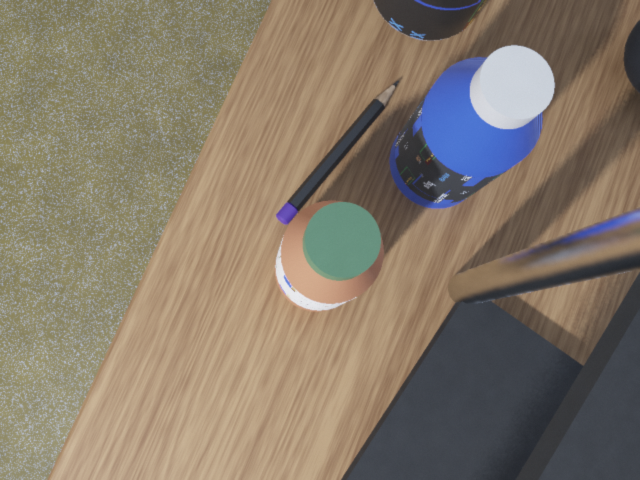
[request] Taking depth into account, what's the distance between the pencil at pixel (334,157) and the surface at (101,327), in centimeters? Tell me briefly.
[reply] 87.3 cm
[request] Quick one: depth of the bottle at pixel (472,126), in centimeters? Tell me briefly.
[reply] Depth: 30.1 cm.
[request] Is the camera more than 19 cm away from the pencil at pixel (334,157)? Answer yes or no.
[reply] yes
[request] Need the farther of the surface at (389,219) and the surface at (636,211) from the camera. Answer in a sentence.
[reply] That would be the surface at (389,219).
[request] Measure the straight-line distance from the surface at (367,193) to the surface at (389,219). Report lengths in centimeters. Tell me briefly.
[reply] About 1.9 cm apart.
